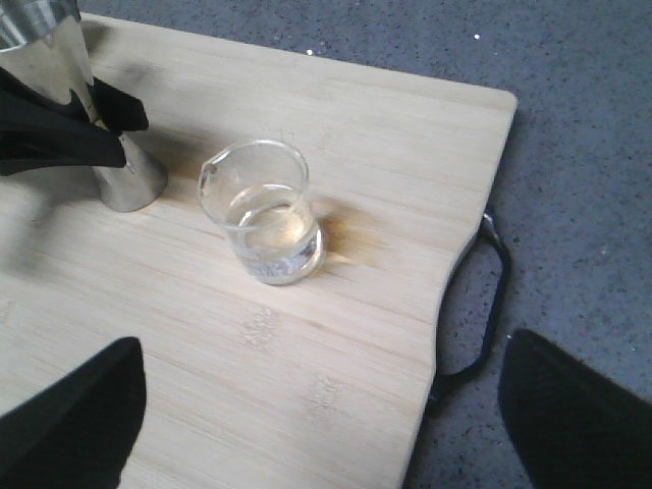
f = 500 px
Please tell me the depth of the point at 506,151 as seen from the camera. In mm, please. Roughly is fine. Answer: 303 mm
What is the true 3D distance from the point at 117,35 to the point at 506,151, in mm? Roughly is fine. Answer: 296 mm
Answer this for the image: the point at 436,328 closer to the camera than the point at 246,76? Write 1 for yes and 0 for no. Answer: 1
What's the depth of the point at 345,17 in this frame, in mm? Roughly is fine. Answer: 386 mm
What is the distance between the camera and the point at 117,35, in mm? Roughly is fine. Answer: 381 mm
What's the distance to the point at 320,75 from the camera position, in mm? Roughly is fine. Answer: 329 mm
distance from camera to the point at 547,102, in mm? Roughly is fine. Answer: 318 mm
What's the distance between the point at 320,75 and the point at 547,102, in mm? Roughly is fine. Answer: 146 mm
